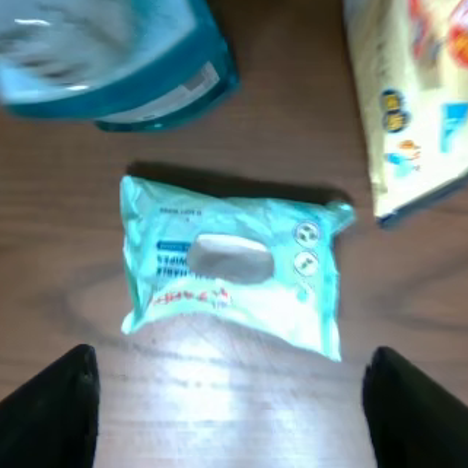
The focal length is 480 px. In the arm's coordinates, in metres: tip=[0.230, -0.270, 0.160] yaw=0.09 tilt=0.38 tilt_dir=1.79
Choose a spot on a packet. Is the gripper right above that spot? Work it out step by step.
Packet: pixel (229, 258)
Spot straight below the gripper: (239, 250)
Error right in the image ≈ -0.005 m
Error up in the image ≈ -0.004 m
Image right, in the arm's axes = (cos(yaw), sin(yaw)) = (cos(0.09), sin(0.09)) = (0.996, 0.090)
Image up, in the arm's axes = (-sin(yaw), cos(yaw)) = (-0.090, 0.996)
Move = error right * image right + error up * image up = -0.005 * (0.996, 0.090) + (-0.004) * (-0.090, 0.996) = (-0.005, -0.004) m
Goal = tip + move = (0.230, -0.270) + (-0.005, -0.004) = (0.225, -0.274) m
Length of the move = sqrt((-0.005)^2 + (-0.004)^2) = 0.006 m
Lined up (within 0.02 m)? 0.006 < 0.02, so yes
